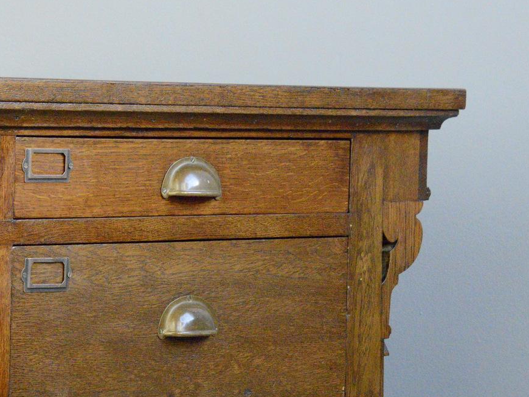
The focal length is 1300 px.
Question: Which one is physically bigger: the drawer front at (173, 176), or the carved corbel at (397, 251)?
Answer: drawer front

Question: How far is it from the carved corbel at (397, 251) over to the drawer front at (173, 176)? Give it in meters. Just the number.
Answer: 0.36

